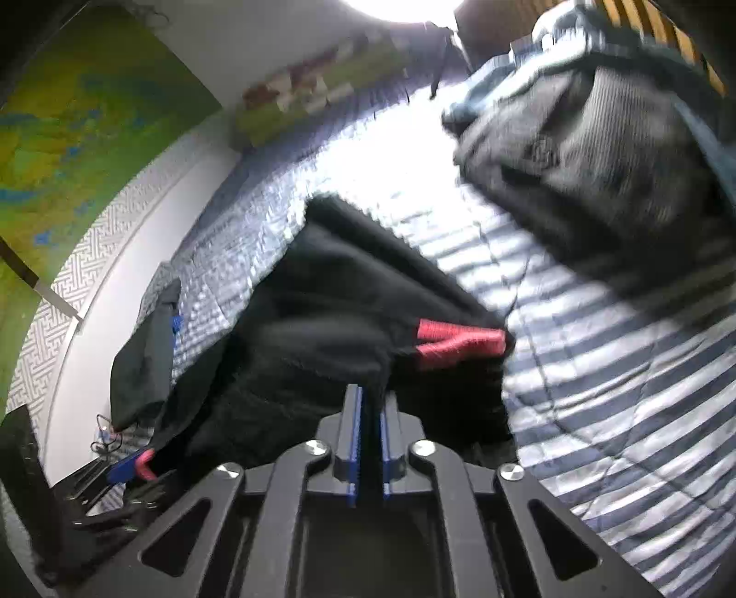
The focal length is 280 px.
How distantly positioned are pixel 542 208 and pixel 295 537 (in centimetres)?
22.3

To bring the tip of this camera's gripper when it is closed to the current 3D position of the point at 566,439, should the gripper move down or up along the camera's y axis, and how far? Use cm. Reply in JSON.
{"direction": "down", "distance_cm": 2.7}

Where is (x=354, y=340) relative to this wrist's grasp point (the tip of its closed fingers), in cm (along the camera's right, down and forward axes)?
(-1.0, -2.3, 4.3)

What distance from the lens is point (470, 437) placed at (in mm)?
134

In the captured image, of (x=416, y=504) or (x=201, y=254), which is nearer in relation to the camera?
(x=416, y=504)

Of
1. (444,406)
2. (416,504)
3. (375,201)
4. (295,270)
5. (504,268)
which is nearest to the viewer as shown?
(416,504)

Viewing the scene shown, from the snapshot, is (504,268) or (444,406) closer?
(444,406)

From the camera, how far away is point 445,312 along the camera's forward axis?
0.17 meters

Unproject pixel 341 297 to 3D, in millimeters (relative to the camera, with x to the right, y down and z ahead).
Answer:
(-19, -13, 196)

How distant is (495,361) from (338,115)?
856 millimetres

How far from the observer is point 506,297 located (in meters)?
0.17

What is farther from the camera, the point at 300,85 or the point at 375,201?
the point at 300,85

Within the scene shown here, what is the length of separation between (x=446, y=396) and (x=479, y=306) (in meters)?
0.06

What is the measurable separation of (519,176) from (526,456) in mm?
192

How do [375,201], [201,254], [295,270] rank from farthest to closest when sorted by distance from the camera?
1. [201,254]
2. [375,201]
3. [295,270]

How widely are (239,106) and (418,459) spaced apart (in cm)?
139.1

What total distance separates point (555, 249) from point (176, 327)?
21.85 inches

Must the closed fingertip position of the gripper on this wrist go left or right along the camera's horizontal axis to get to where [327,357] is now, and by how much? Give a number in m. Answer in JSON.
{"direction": "left", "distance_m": 0.026}

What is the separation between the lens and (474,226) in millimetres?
214

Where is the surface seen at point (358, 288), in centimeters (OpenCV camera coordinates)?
(-0.7, -2.0, 19.5)

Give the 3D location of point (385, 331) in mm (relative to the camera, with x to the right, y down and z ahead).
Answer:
(10, 8, 171)

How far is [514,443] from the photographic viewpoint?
12.6 cm

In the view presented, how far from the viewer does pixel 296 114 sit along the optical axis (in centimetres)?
94.4

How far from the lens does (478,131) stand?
0.22 metres

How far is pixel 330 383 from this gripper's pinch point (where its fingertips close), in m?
0.04

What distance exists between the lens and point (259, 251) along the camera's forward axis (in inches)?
15.74

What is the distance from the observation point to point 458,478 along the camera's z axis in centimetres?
6.1
